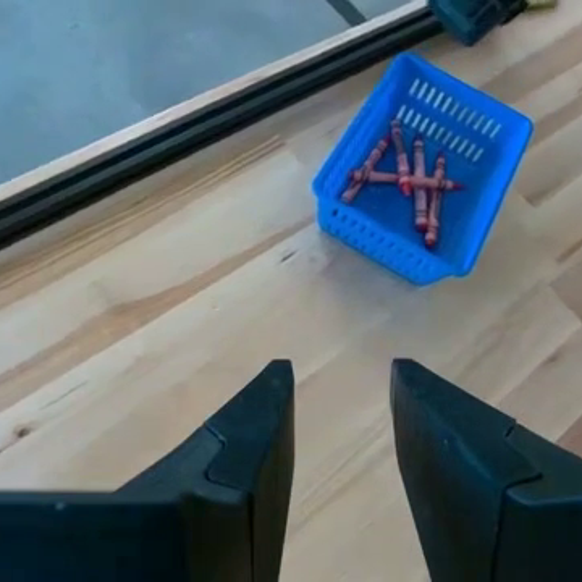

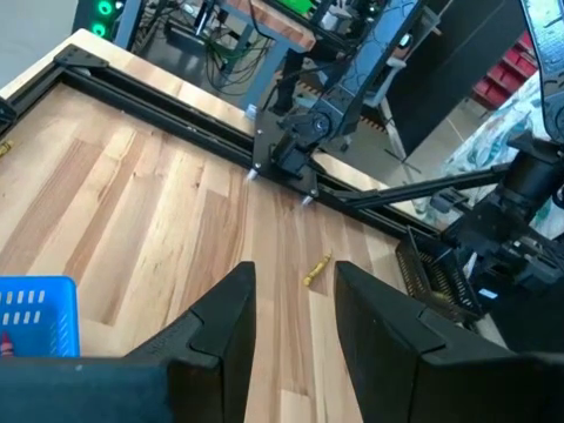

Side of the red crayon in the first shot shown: right.
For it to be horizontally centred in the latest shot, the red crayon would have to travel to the right.
